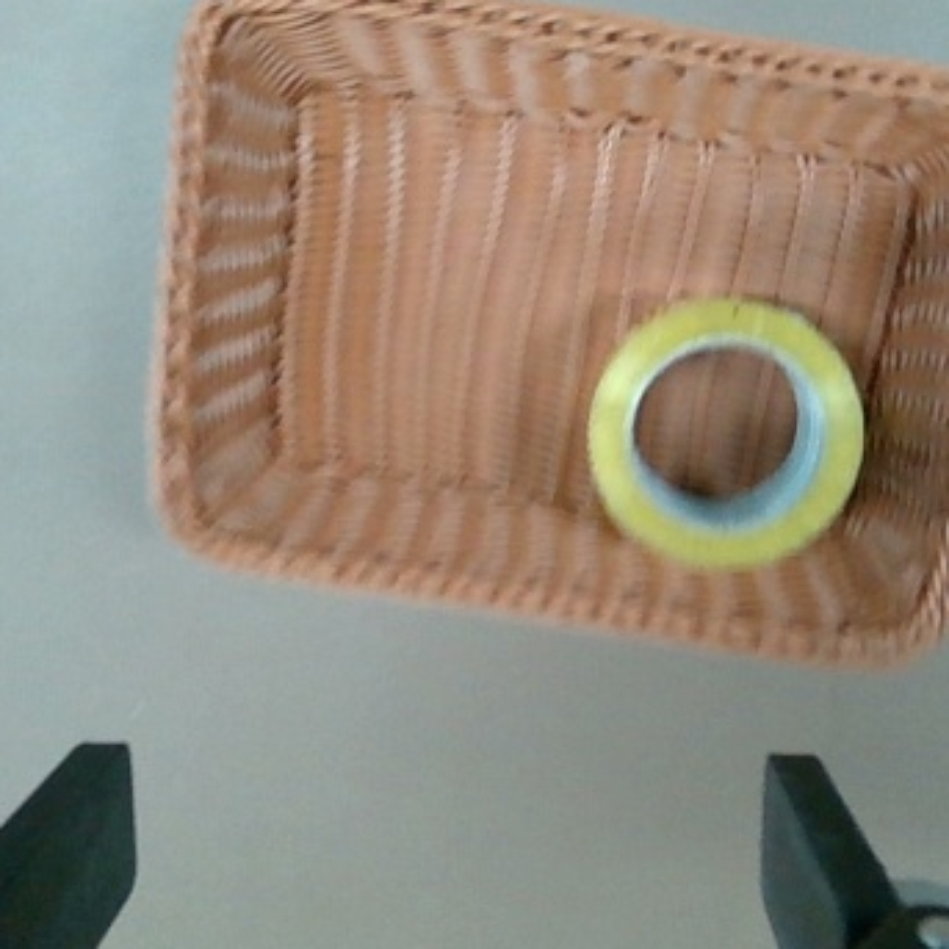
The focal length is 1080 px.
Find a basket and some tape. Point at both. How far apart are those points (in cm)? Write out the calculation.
Basket: pixel (438, 189), depth ≈ 48.1 cm
Tape: pixel (759, 527), depth ≈ 45.2 cm
Gap in the image plane ≈ 20.2 cm
Depth gap = 48.1 - 45.2 = 2.9 cm
Distance = √(gap in the image plane² + depth gap²) = √(20.2² + 2.9²) = 20.4 cm
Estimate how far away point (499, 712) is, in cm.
53.3
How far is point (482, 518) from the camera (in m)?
0.496
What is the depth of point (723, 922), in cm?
55.2
